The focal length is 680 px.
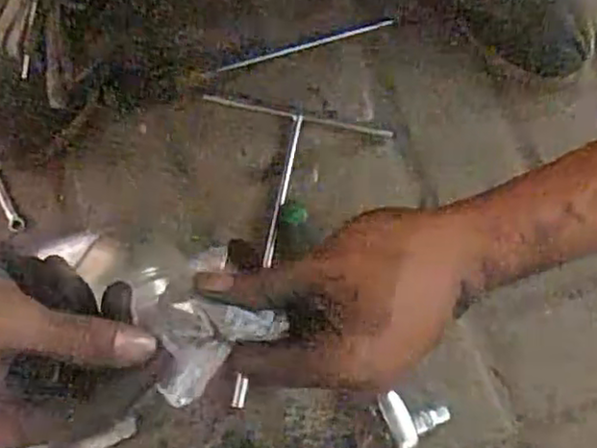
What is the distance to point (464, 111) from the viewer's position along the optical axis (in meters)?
0.672

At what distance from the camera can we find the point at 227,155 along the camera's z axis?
0.662m

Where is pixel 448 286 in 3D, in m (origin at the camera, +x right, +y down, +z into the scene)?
(0.070, 0.030, 0.318)

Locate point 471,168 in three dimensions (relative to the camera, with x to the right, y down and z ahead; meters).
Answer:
(0.169, -0.054, 0.667)

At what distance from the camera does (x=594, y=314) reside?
2.070ft

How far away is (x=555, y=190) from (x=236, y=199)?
392mm

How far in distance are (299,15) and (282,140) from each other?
0.402ft

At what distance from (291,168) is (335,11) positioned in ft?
0.530

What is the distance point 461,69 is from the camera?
2.209ft

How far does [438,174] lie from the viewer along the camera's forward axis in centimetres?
66.8

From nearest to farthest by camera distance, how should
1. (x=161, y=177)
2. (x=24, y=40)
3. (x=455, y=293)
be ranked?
(x=455, y=293) < (x=24, y=40) < (x=161, y=177)

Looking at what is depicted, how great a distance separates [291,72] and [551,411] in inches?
15.92

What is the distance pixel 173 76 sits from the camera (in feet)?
2.135

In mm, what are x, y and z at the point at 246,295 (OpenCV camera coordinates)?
(-26, 36, 339)

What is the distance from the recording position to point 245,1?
2.174ft

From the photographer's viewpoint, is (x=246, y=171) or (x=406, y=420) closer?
(x=406, y=420)

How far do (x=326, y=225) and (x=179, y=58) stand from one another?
0.691ft

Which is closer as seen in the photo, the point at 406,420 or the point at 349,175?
the point at 406,420

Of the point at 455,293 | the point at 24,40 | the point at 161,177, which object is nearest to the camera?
the point at 455,293

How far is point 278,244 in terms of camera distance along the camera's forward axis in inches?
25.37

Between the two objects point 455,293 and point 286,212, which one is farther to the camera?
point 286,212

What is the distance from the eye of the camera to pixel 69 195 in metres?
0.639

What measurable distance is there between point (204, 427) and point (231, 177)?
0.234 m
